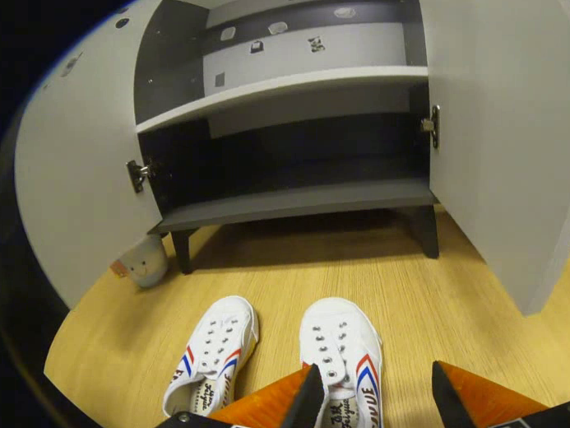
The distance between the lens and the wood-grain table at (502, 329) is 205mm.
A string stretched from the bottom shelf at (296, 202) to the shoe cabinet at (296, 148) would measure 260mm.
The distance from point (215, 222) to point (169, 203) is 148mm.
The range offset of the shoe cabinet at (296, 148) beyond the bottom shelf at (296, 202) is 210mm.
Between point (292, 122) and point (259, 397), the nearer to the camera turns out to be point (259, 397).
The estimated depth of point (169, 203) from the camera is 492mm.
